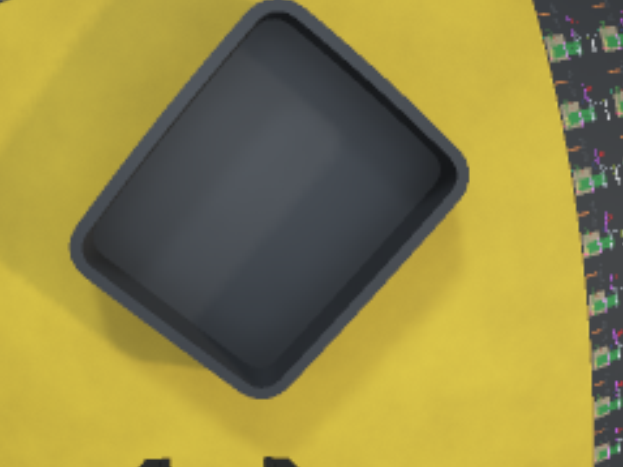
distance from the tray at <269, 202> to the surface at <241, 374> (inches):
3.8
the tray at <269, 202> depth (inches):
13.0
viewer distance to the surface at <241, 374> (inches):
12.9
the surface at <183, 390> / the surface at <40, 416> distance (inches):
3.8
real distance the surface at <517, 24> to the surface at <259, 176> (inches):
6.9
